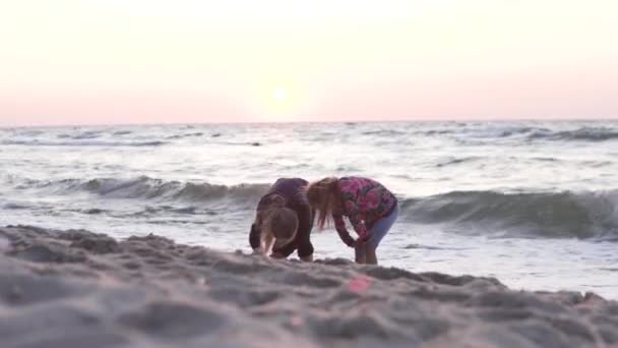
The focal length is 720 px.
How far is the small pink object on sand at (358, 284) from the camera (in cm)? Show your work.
Endpoints: (346, 284), (370, 284)
Physical size ≈ 10.8 cm
Apparent size = 370 - 346 = 24 px
Distance from the camera = focal length × physical size / apparent size = 720 × 10.8 / 24 = 324.0 cm
